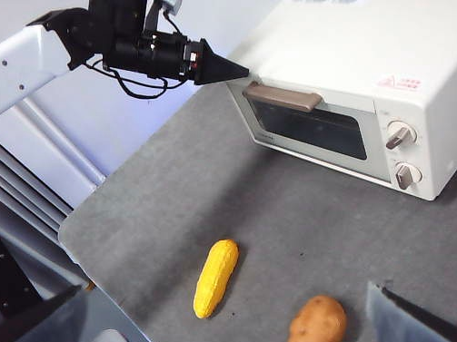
Give me the in-plane correction for aiming the gripper at the brown potato near x=318, y=327. In centimeters, please. Number only. Use signs: + is right and up.
[10.5, -23.6]

If the end effector travels 20 centimeters straight along where it's pointed, does it stop short of the brown potato near x=318, y=327?
yes

